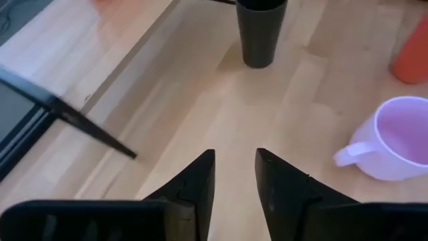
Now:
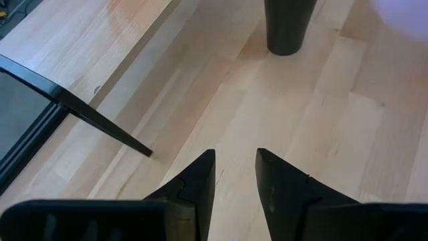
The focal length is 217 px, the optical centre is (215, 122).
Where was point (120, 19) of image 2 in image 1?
[109, 36]
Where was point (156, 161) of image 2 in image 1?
[140, 164]
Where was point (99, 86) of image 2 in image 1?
[90, 95]
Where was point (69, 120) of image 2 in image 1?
[56, 126]
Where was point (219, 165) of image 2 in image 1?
hidden
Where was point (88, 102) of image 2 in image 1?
[79, 109]
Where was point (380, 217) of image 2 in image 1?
on the gripper
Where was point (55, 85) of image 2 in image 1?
[49, 94]
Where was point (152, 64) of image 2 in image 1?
[138, 74]
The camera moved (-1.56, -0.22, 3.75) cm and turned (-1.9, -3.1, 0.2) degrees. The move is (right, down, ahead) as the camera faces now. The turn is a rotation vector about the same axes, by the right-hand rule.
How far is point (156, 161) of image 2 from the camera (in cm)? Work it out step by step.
In image 1: (140, 164)
Lens distortion: small
With the camera's turn undone = (140, 164) rotated by (1.9, 3.1, -0.2) degrees = (153, 156)
Shift in y = 156 - 161 = -5 px, too small to triangulate
Estimated depth ≈ 33.7 cm
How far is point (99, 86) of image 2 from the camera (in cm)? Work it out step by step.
In image 1: (90, 95)
Lens distortion: small
With the camera's turn undone = (90, 95) rotated by (1.9, 3.1, -0.2) degrees = (105, 89)
Shift in x = 105 - 99 = 6 px, too small to triangulate
Estimated depth ≈ 21.9 cm
